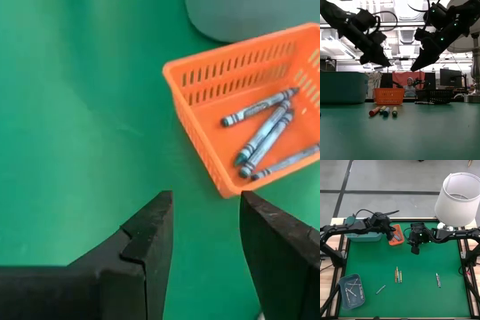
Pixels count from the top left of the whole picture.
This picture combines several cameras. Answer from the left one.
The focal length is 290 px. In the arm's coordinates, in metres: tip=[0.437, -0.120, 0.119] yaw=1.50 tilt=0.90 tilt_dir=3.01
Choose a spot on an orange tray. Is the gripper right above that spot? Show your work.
Orange tray: pixel (204, 72)
Where the gripper would land: (187, 265)
Gap right in the picture ~ 0.009 m
Gap up in the picture ~ 0.140 m
Picture right, in the arm's axes = (cos(yaw), sin(yaw)) = (cos(1.50), sin(1.50)) = (0.071, 0.997)
Picture up, in the arm's axes = (-sin(yaw), cos(yaw)) = (-0.997, 0.071)
Move = gap right * picture right + gap up * picture up = 0.009 * (0.071, 0.997) + 0.140 * (-0.997, 0.071) = (-0.139, 0.019) m
Goal = tip + move = (0.437, -0.120) + (-0.139, 0.019) = (0.298, -0.101) m
Distance to move = sqrt((-0.139)**2 + 0.019**2) = 0.140 m
Lined up (within 0.02 m)? 0.140 >= 0.02, so no
